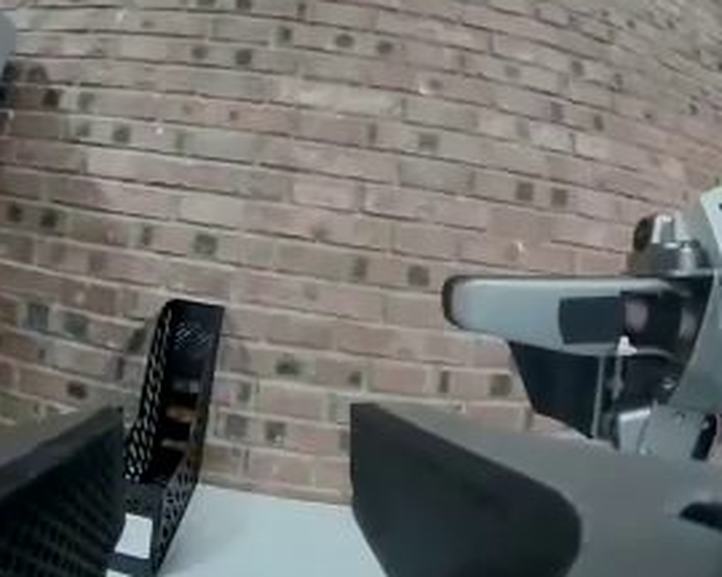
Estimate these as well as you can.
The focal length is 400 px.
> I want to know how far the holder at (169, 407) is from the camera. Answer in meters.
0.610m
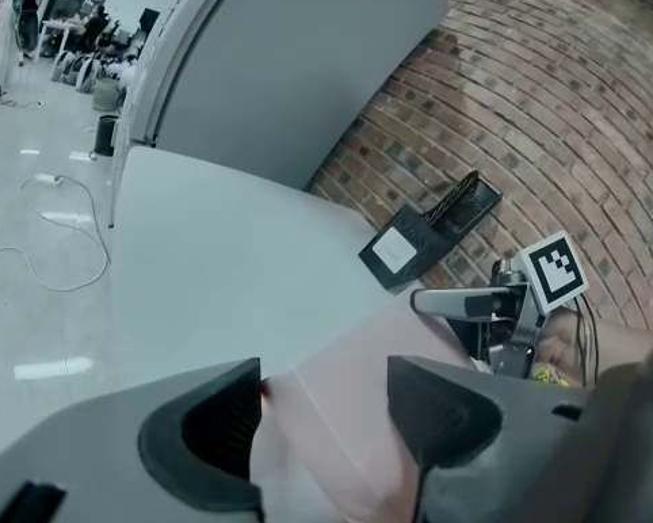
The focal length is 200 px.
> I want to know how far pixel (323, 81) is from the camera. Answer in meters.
0.420m
